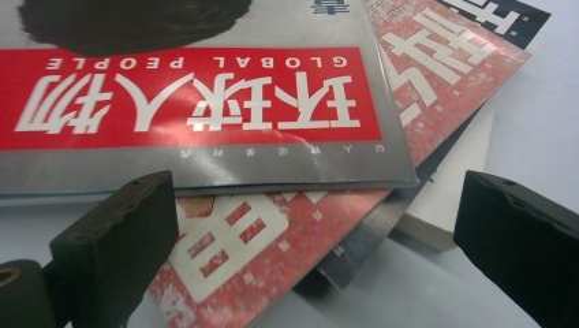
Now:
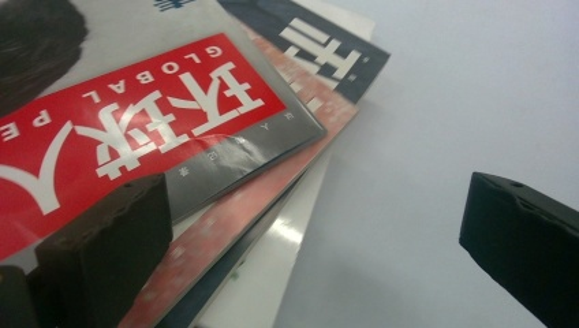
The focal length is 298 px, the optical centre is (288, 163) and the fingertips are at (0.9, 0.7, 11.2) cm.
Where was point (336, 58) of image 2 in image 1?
[495, 17]
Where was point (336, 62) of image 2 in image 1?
[496, 20]
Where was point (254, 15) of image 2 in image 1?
out of view
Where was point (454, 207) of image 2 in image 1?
out of view
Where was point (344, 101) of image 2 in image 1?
[514, 46]
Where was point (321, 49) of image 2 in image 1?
[480, 10]
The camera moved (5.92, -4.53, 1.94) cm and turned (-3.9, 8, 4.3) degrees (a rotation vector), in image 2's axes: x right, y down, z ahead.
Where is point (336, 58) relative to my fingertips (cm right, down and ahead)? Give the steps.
Same point in image 1: (495, 17)
Lens distortion: small
With the camera's turn undone = (495, 17) rotated by (3.9, -8, -4.3) degrees = (433, -9)
Shift in x = 433 - 336 = 97 px
Pixels from centre = 433 - 288 = 145 px
Depth = (focal length * move right - pixels from centre * move ahead) / shift = (298 * 5.92 - 145 * 1.94) / 97 = (1764.16 - 281.3) / 97 = 1482.86 / 97 = 15.3 cm
Right of the camera = (x - centre x) * depth / focal length = (336 - 288) * 15.3 / 298 = 2.5 cm
Down from the camera = (y - centre y) * depth / focal length = (58 - 163) * 15.3 / 298 = -5.4 cm
From the fingertips = (right, down, depth) - fingertips = (2.5, -5.4, 15.3) - (0.9, 0.7, 11.2) = (1.6, -6.1, 4.1) cm
Between the fingers? no
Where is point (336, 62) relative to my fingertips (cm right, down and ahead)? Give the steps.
Same point in image 1: (496, 20)
Lens distortion: small
With the camera's turn undone = (496, 20) rotated by (3.9, -8, -4.3) degrees = (434, -6)
Shift in x = 434 - 336 = 98 px
Pixels from centre = 434 - 288 = 146 px
Depth = (focal length * move right - pixels from centre * move ahead) / shift = (298 * 5.92 - 146 * 1.94) / 98 = (1764.16 - 283.24) / 98 = 1480.92 / 98 = 15.1 cm
Right of the camera = (x - centre x) * depth / focal length = (336 - 288) * 15.1 / 298 = 2.4 cm
Down from the camera = (y - centre y) * depth / focal length = (62 - 163) * 15.1 / 298 = -5.1 cm
From the fingertips = (right, down, depth) - fingertips = (2.4, -5.1, 15.1) - (0.9, 0.7, 11.2) = (1.5, -5.8, 3.9) cm
Between the fingers? no
